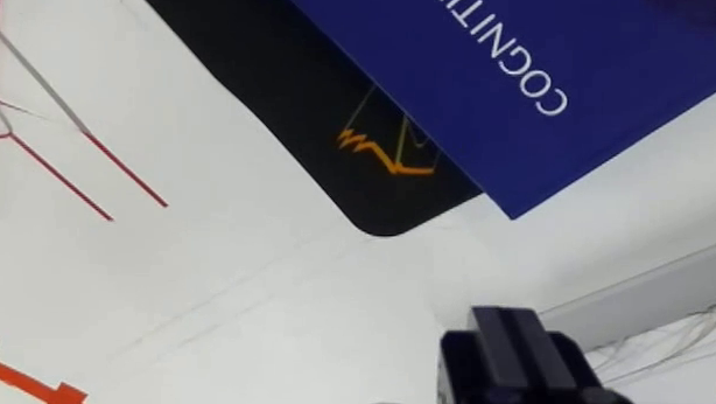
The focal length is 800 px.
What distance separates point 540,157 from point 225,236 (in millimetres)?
173

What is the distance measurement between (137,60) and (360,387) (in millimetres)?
222

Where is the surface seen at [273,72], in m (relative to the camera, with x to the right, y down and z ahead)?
(-0.036, -0.054, 0.343)

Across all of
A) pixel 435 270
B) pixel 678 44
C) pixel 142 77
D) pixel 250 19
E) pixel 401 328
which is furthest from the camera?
pixel 401 328

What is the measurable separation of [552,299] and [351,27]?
0.187 m

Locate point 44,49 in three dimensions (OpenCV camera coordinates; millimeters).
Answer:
(-138, -67, 357)

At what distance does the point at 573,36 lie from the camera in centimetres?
27.4

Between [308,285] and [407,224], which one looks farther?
[308,285]

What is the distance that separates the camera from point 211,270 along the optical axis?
0.421 meters

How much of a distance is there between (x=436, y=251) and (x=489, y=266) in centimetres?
2.7

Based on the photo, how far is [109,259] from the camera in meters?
0.428

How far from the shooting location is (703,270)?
35.6cm

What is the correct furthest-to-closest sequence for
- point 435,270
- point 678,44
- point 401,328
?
point 401,328 > point 435,270 > point 678,44

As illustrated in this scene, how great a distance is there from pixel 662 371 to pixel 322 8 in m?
0.226

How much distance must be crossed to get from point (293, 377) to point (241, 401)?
0.043 meters

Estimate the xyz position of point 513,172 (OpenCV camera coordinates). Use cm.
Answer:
(5.9, -1.1, 30.8)

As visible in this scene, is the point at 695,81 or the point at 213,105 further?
the point at 213,105

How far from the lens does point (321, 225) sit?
391 mm

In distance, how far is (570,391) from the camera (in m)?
0.126

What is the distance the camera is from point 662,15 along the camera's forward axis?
0.872 feet

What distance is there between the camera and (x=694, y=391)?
0.369 meters

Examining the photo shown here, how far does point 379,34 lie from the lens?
28.4cm
